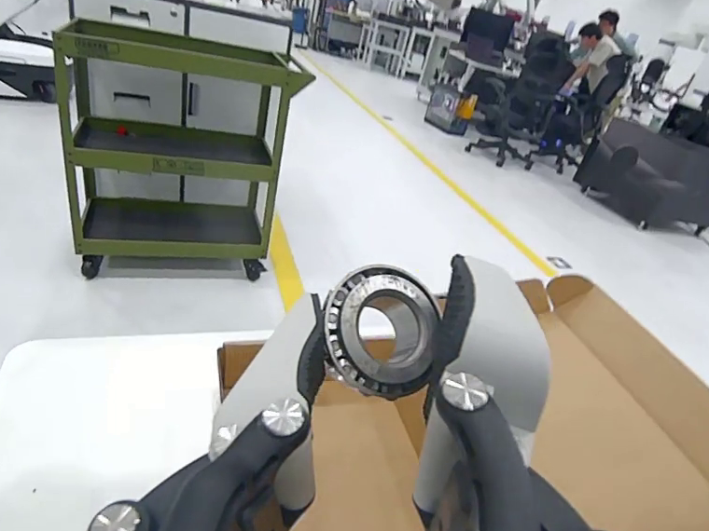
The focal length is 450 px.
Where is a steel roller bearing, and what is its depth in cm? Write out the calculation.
Position in the image: (393, 292)
Opposite edges: (369, 394), (389, 267)
Span in pixels = √((389 - 369)² + (394 - 267)²) = 129 px
True span ≈ 3.5 cm
Distance = focal length × true span / span in pixels = 450 × 3.5 / 129 = 12.2 cm
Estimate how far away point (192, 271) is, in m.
1.638
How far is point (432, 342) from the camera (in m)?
0.118
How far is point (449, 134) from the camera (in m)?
3.672
